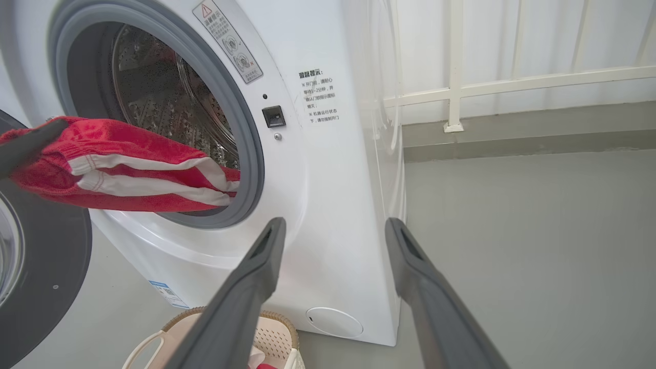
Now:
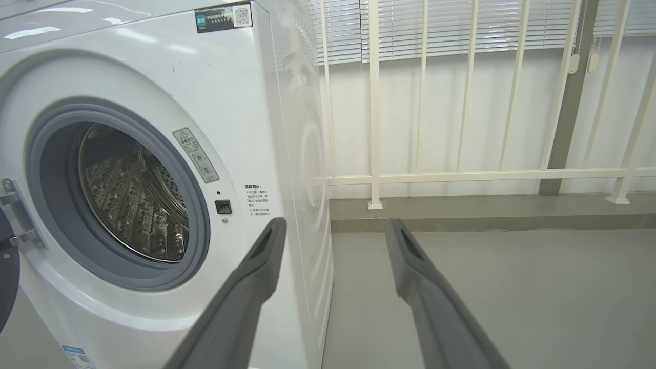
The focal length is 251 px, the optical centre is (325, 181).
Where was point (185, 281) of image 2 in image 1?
[245, 216]
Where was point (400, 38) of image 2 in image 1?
out of view
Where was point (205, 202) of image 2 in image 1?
[251, 114]
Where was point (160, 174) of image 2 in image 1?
[208, 106]
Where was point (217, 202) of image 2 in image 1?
[265, 111]
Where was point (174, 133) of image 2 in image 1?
[194, 11]
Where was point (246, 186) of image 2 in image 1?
[301, 75]
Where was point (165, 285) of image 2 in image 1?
[226, 221]
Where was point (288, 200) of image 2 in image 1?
[366, 96]
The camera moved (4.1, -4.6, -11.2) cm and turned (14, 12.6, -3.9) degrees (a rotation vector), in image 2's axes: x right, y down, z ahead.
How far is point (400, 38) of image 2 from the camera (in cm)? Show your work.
Same point in image 1: out of view, so can't triangulate
Estimated depth: about 100.2 cm
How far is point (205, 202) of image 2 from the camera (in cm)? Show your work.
Same point in image 1: (251, 114)
Lens distortion: small
Corrected for the turn = (251, 114) rotated by (-14, -12.6, 3.9) degrees = (193, 167)
Parallax in y = 167 - 202 = -35 px
Pixels from centre = 167 - 181 = -14 px
Depth = (focal length * move down - pixels from centre * move ahead) / parallax = (251 * (-4.6) - (-14) * (-11.2)) / (-35) = (-1154.6 - 156.8) / (-35) = -1311.4 / (-35) = 37.5 cm
